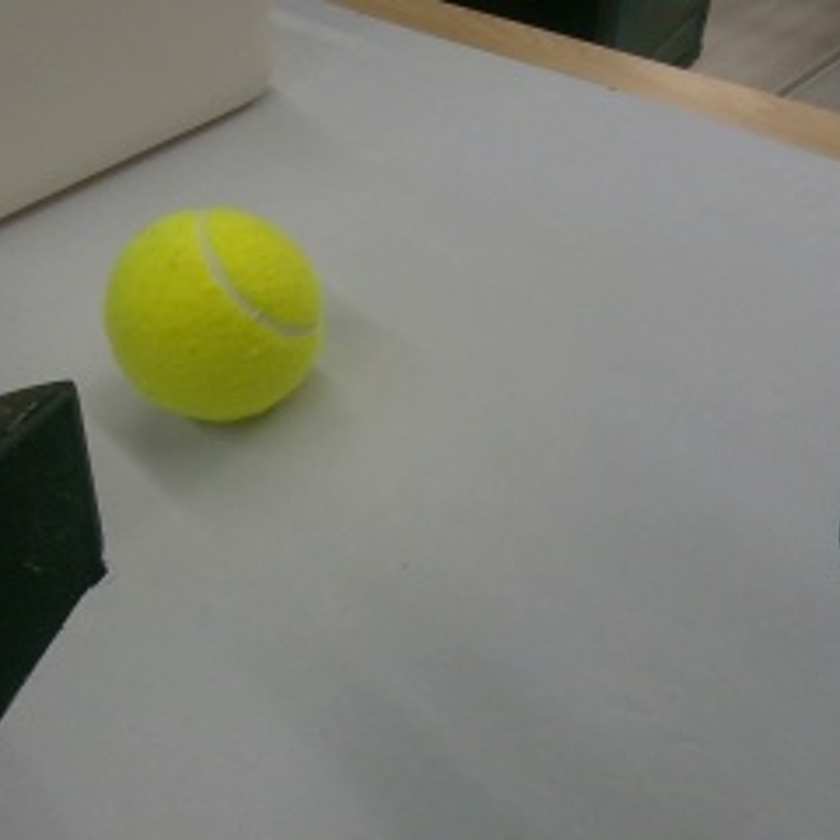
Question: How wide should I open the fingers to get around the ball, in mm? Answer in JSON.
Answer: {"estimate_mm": 61}

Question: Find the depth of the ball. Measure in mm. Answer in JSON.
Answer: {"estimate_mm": 210}

